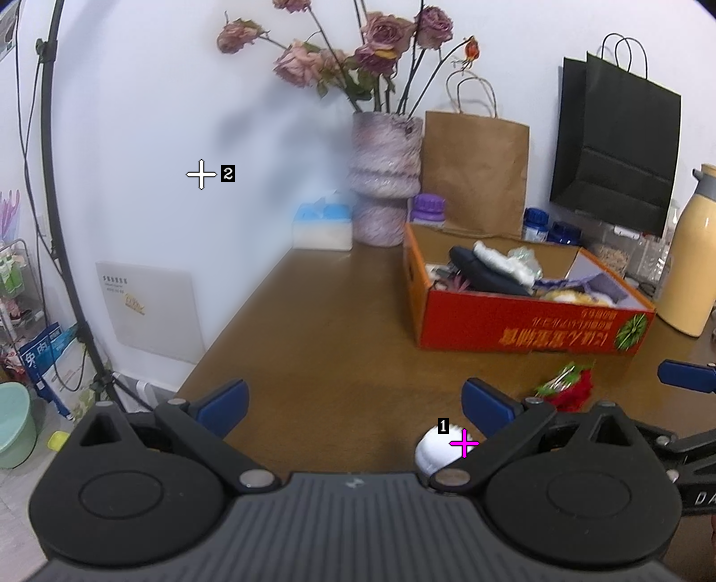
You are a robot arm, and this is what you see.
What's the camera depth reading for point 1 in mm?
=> approximately 213 mm
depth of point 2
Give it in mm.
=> approximately 691 mm
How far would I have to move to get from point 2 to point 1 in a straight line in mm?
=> approximately 761 mm
